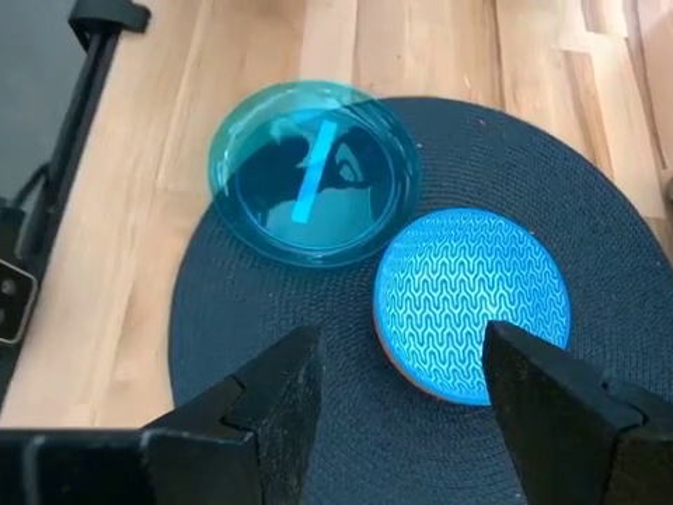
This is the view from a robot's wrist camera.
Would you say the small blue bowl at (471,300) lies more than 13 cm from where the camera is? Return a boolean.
True
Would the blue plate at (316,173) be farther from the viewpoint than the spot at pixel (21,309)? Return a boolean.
True
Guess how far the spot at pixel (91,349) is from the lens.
29.5 cm.
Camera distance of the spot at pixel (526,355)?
8.3 cm.
